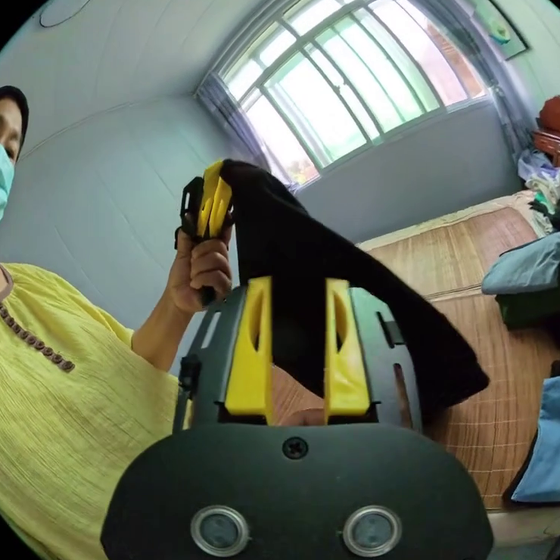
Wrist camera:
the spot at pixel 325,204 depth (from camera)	2.7 m
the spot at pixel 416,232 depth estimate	1.4 m
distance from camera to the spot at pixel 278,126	2.5 m
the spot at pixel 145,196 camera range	1.9 m
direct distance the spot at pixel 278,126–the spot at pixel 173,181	1.5 m
